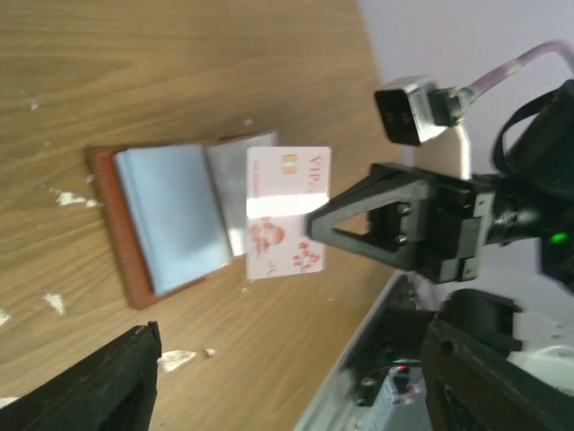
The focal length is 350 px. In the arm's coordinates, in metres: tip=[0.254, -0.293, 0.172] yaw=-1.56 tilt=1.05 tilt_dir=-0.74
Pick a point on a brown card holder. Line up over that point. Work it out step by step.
Brown card holder: at (142, 295)
Spot straight below the gripper: (72, 327)
Offset right in the image ≈ 0.039 m
Offset up in the image ≈ 0.018 m
Image right, in the arm's axes = (cos(yaw), sin(yaw)) = (cos(-1.56), sin(-1.56)) = (0.011, -1.000)
Image up, in the arm's axes = (-sin(yaw), cos(yaw)) = (1.000, 0.011)
Move = offset right · image right + offset up · image up = 0.039 · (0.011, -1.000) + 0.018 · (1.000, 0.011) = (0.018, -0.039) m
Target = tip + move = (0.254, -0.293) + (0.018, -0.039) = (0.272, -0.332) m
Distance to move = √(0.018² + (-0.039)²) = 0.043 m
Lined up before the move (within 0.02 m)? 0.043 ≥ 0.02, so no
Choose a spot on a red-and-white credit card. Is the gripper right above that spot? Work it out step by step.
Red-and-white credit card: at (288, 177)
Spot straight below the gripper: (72, 327)
Offset right in the image ≈ 0.076 m
Offset up in the image ≈ 0.084 m
Image right, in the arm's axes = (cos(yaw), sin(yaw)) = (cos(-1.56), sin(-1.56)) = (0.011, -1.000)
Image up, in the arm's axes = (-sin(yaw), cos(yaw)) = (1.000, 0.011)
Move = offset right · image right + offset up · image up = 0.076 · (0.011, -1.000) + 0.084 · (1.000, 0.011) = (0.085, -0.075) m
Target = tip + move = (0.254, -0.293) + (0.085, -0.075) = (0.339, -0.368) m
Distance to move = √(0.085² + (-0.075)²) = 0.113 m
Lined up (within 0.02 m)? 0.113 ≥ 0.02, so no
